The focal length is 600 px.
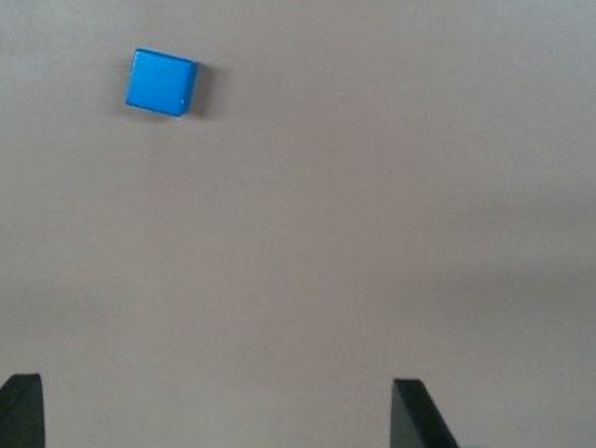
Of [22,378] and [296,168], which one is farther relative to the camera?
[296,168]

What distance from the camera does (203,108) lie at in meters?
0.55

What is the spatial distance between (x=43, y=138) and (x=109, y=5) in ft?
0.47

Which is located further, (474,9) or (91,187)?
(91,187)

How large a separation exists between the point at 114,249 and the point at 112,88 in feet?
0.52

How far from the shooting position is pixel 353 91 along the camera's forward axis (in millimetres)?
547

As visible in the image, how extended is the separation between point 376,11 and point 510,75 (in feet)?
0.45

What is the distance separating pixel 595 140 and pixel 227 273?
1.210ft

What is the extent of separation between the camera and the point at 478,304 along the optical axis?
23.52 inches

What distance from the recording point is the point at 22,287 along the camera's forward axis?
59.4 cm

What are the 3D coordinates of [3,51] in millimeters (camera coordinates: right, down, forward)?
(-280, -164, 535)

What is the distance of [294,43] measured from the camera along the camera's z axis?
0.54 meters

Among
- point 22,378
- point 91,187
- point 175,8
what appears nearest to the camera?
point 22,378

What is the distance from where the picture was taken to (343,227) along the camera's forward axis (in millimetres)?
578

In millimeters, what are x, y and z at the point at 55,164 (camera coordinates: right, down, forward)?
(-237, -58, 563)

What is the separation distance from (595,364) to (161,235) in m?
0.45

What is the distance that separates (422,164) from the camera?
0.56 m

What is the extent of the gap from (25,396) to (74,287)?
1.589ft

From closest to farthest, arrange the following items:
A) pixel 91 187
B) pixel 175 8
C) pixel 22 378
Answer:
1. pixel 22 378
2. pixel 175 8
3. pixel 91 187

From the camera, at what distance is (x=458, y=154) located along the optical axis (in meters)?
0.56

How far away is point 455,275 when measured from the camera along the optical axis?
23.24 inches

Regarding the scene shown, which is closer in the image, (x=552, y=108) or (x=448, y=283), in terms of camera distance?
(x=552, y=108)

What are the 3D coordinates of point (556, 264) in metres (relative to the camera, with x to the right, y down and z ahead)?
(0.248, 0.038, 0.588)
